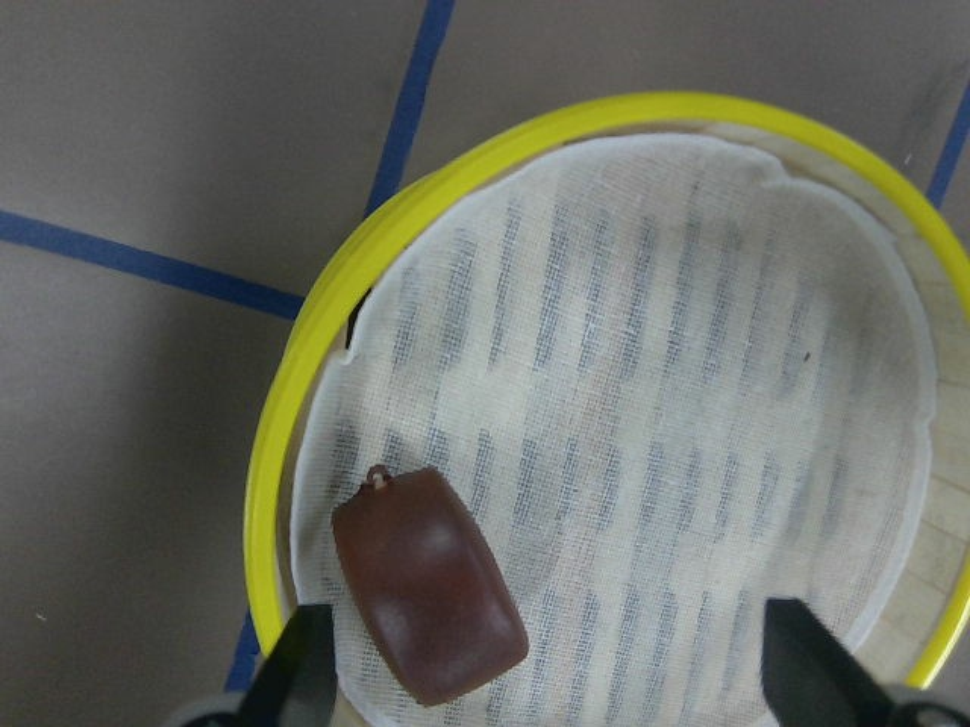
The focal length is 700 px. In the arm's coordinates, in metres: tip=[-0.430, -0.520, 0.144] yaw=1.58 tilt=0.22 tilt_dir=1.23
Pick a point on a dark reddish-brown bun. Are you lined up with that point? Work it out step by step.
Dark reddish-brown bun: pixel (428, 582)
Where the gripper would land: (490, 518)
Gap right in the image: about -0.024 m
Gap up in the image: about -0.002 m
Image right, in the arm's axes = (cos(yaw), sin(yaw)) = (cos(1.58), sin(1.58)) = (-0.009, 1.000)
Image up, in the arm's axes = (-sin(yaw), cos(yaw)) = (-1.000, -0.009)
Move = gap right * image right + gap up * image up = -0.024 * (-0.009, 1.000) + (-0.002) * (-1.000, -0.009) = (0.002, -0.024) m
New position = tip + move = (-0.430, -0.520) + (0.002, -0.024) = (-0.428, -0.544) m
Distance to move = sqrt(0.002^2 + (-0.024)^2) = 0.024 m
Lined up (within 0.02 m)? 0.024 >= 0.02, so no
